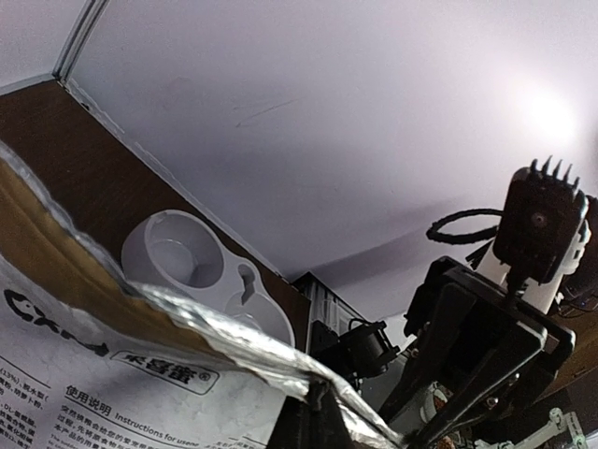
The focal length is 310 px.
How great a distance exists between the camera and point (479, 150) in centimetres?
52.7

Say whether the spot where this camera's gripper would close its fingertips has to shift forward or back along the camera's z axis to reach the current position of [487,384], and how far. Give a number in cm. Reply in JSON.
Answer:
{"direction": "forward", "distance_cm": 1.8}

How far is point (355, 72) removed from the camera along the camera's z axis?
1.551ft

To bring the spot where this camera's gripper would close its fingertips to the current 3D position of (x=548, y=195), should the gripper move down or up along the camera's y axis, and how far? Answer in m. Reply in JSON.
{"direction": "up", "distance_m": 0.069}

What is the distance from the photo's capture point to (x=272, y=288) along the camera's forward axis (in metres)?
0.593

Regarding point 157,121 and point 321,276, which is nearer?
point 157,121

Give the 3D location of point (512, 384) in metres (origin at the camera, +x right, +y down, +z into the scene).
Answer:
(0.118, 0.086, 0.140)

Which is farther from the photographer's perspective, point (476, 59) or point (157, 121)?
point (157, 121)

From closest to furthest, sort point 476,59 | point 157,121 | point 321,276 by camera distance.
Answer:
point 476,59 → point 157,121 → point 321,276

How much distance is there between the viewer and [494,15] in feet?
1.259

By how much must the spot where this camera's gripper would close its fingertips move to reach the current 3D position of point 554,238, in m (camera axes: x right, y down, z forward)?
(0.105, -0.051, 0.013)

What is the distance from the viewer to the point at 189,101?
51.2cm

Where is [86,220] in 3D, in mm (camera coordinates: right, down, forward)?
(-305, -19, 362)

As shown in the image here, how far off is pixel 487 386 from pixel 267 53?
0.528 meters

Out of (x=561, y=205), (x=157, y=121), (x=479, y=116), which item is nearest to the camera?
(x=561, y=205)

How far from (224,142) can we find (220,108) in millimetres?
64

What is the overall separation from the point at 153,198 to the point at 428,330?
481 mm

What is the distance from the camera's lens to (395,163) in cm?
55.7

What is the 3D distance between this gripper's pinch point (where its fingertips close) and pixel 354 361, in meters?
0.420

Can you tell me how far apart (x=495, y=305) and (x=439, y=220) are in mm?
511

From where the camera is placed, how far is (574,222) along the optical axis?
0.312ft

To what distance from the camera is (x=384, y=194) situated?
1.945ft

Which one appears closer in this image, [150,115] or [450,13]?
[450,13]

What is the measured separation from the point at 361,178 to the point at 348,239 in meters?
0.141

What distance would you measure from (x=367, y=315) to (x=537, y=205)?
2.324 feet

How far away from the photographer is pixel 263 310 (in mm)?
485

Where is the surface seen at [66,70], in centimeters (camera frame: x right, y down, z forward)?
(-48.6, -33.1, 44.8)
